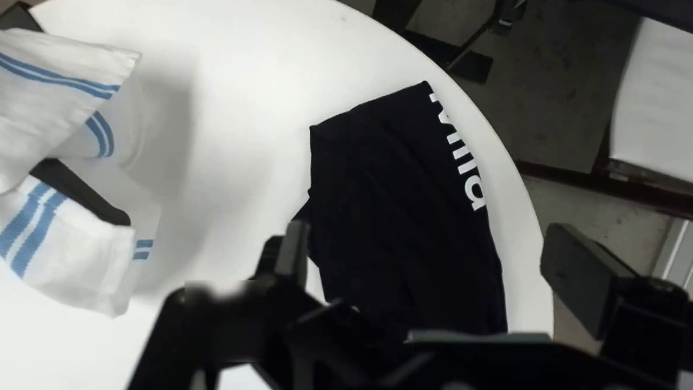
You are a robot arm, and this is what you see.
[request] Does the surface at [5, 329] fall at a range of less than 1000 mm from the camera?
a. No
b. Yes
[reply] b.
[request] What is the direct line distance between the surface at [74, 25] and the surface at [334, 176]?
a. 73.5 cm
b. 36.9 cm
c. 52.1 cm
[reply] b.
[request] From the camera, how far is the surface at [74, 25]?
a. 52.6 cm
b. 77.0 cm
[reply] a.
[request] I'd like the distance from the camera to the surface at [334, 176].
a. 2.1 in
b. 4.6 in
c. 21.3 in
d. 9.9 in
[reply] c.
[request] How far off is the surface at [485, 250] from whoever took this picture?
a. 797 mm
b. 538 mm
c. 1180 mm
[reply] b.
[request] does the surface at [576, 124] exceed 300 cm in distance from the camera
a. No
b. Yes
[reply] a.
